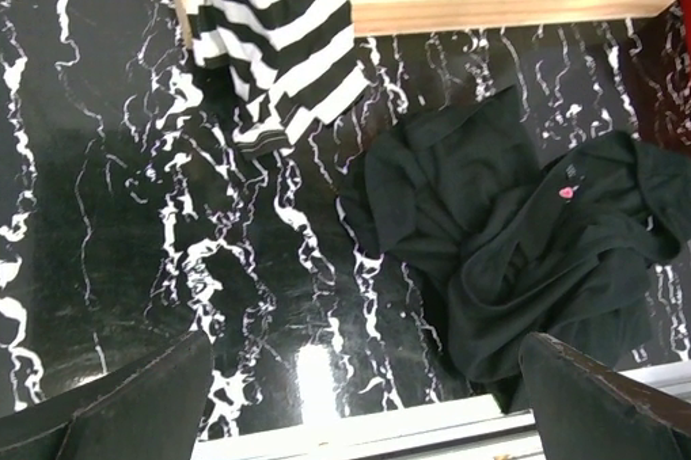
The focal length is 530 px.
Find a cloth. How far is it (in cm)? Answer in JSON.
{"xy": [292, 37], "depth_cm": 44.7}
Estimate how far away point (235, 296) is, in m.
0.431
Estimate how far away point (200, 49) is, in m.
0.423
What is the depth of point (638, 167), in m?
0.570
